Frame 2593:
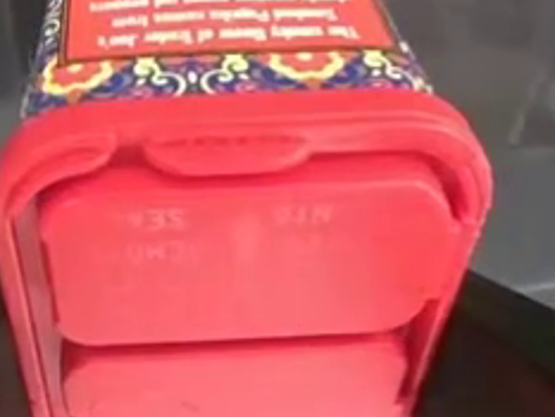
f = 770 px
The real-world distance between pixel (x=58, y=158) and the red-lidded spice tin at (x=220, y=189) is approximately 15 mm.
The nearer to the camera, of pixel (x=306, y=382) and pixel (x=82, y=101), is pixel (x=82, y=101).
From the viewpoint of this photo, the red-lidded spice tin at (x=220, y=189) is 71 mm away.
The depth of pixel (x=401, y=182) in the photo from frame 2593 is 73 mm.
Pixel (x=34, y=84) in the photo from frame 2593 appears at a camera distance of 74 mm.
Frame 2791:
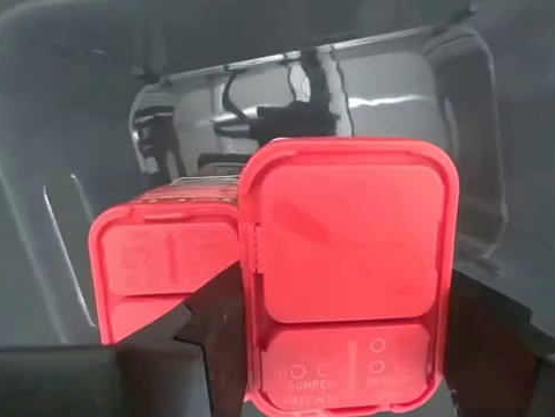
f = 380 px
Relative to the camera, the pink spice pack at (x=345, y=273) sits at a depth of 78 mm.
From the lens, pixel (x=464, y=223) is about 186 mm away.
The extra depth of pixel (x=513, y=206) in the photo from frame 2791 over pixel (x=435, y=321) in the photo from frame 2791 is 102 mm.
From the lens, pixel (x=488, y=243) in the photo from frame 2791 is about 186 mm away.
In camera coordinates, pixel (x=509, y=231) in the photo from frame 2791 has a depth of 185 mm.
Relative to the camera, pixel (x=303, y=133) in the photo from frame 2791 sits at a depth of 179 mm.
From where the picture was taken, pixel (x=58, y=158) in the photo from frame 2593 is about 67 mm away.
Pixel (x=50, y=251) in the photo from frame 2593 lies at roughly 71 mm from the camera.
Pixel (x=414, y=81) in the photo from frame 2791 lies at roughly 173 mm from the camera.
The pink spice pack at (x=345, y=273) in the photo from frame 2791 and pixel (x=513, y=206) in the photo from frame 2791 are 152 mm apart.
